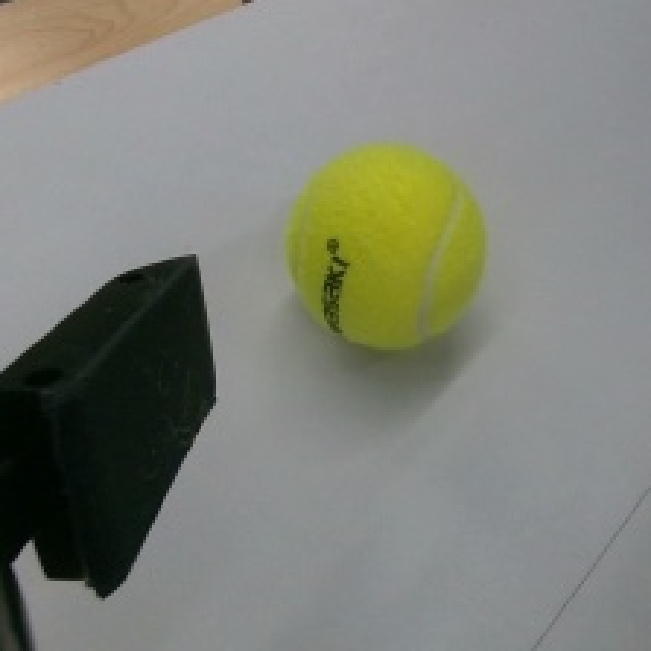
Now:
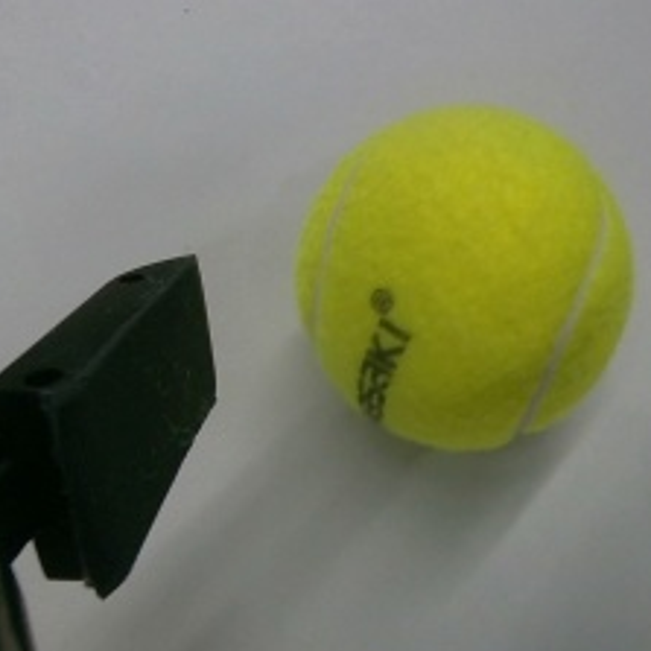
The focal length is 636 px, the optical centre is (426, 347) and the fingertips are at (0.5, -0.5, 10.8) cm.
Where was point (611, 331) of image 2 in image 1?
[466, 263]
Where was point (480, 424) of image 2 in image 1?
[393, 319]
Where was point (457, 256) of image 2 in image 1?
[370, 218]
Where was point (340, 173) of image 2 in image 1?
[308, 185]
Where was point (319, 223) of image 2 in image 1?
[298, 211]
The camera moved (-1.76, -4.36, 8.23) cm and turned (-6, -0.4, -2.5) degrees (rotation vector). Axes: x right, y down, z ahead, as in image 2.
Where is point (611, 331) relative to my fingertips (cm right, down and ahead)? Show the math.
Same point in image 1: (466, 263)
Lens distortion: small
With the camera's turn undone = (466, 263) rotated by (6, 0.4, 2.5) degrees = (476, 196)
Disparity in x = 476 - 611 = -135 px
Pixels from centre = 476 - 426 = 50 px
Depth = (focal length * move right - pixels from centre * move ahead) / disparity = (636 * (-1.76) - 50 * 8.23) / (-135) = (-1119.36 - 411.5) / (-135) = -1530.86 / (-135) = 11.3 cm
Right of the camera = (x - centre x) * depth / focal length = (611 - 426) * 11.3 / 636 = 3.3 cm
Down from the camera = (y - centre y) * depth / focal length = (331 - 347) * 11.3 / 636 = -0.3 cm
From the fingertips = (right, down, depth) - fingertips = (3.3, -0.3, 11.3) - (0.5, -0.5, 10.8) = (2.8, 0.2, 0.5) cm
Is that point where the fingertips would close? maybe
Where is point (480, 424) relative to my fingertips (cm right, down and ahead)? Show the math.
Same point in image 1: (393, 319)
Lens distortion: small
With the camera's turn undone = (393, 319) rotated by (6, 0.4, 2.5) degrees = (400, 250)
Disparity in y = 250 - 424 = -174 px
Pixels from centre = 250 - 347 = -97 px
Depth = (focal length * move down - pixels from centre * move ahead) / disparity = (636 * (-4.36) - (-97) * 8.23) / (-174) = (-2772.96 - (-798.31)) / (-174) = -1974.65 / (-174) = 11.3 cm
Right of the camera = (x - centre x) * depth / focal length = (480 - 426) * 11.3 / 636 = 1.0 cm
Down from the camera = (y - centre y) * depth / focal length = (424 - 347) * 11.3 / 636 = 1.4 cm
From the fingertips = (right, down, depth) - fingertips = (1.0, 1.4, 11.3) - (0.5, -0.5, 10.8) = (0.5, 1.9, 0.5) cm
Is that point where the fingertips would close? no
